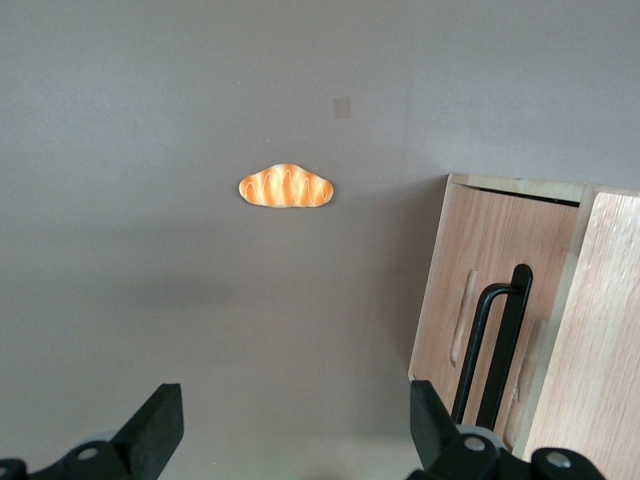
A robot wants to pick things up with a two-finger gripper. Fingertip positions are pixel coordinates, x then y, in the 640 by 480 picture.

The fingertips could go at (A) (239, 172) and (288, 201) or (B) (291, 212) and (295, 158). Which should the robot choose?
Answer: B

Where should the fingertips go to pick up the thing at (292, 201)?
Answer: [[285, 212], [287, 157]]

